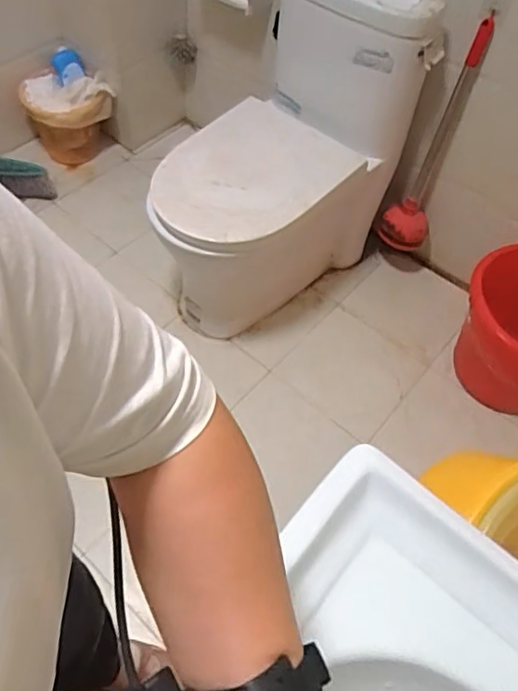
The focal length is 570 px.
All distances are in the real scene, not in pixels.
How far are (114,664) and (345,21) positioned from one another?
1.291m

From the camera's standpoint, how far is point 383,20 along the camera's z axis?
106.2 cm

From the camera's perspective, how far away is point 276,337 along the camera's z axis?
1576 millimetres

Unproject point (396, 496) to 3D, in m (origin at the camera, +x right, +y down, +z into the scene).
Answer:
(0.126, 0.137, 0.539)

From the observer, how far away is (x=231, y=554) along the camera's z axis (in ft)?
1.014

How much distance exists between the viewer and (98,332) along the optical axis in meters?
0.254

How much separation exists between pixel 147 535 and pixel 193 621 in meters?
0.050

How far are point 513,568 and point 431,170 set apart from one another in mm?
1131

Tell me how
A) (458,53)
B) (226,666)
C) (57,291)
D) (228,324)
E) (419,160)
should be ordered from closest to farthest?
(57,291), (226,666), (458,53), (419,160), (228,324)

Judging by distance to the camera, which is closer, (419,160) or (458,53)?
(458,53)

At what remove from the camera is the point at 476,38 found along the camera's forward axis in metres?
1.121

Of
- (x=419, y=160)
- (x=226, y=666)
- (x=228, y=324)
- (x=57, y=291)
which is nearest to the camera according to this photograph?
(x=57, y=291)

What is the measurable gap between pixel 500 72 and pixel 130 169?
1228 millimetres

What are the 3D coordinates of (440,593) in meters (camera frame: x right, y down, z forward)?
(0.159, 0.215, 0.522)

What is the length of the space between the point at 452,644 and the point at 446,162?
47.46 inches

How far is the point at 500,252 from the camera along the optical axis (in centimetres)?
131.4

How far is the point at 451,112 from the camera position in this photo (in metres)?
1.300

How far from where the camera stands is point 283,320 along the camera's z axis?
5.278 feet

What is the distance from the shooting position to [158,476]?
0.312 meters

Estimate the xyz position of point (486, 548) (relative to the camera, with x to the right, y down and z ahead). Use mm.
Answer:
(202, 178, 527)

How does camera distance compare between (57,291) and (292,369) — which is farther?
(292,369)

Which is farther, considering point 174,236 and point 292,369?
point 292,369

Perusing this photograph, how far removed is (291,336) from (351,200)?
0.419 meters
